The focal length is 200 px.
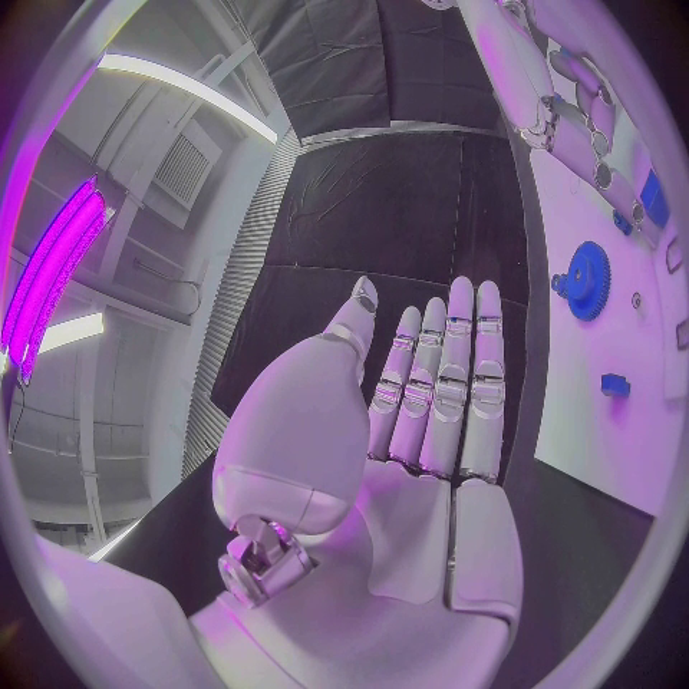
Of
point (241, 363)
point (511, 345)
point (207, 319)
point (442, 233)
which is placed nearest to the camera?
point (511, 345)

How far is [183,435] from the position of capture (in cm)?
119.1

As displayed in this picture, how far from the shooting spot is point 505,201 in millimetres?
578

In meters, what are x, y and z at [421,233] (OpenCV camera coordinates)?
(0.300, -0.373, 0.709)

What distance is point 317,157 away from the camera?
1.039 m

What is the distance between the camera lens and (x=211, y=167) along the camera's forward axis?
1264mm

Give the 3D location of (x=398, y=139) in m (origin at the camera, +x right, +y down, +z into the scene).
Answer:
(0.284, -0.931, 0.832)

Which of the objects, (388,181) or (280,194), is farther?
(280,194)

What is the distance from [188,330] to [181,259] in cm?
55.0

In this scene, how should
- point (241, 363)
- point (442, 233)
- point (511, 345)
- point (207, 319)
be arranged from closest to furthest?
1. point (511, 345)
2. point (442, 233)
3. point (241, 363)
4. point (207, 319)

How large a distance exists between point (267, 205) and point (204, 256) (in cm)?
69.6

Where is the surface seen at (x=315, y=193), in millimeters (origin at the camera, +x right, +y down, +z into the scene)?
(-188, -712, 978)

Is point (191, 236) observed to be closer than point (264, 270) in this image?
No

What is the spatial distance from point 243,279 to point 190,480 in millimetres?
971

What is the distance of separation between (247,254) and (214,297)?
39.2cm

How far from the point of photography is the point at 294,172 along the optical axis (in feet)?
3.603

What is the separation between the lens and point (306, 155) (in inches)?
42.90

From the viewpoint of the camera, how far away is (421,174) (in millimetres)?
750

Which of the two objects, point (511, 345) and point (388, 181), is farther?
point (388, 181)

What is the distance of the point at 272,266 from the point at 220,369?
59.6 cm

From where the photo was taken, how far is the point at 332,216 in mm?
898

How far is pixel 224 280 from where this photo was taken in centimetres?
122.9

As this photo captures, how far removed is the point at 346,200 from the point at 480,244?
2.125 feet
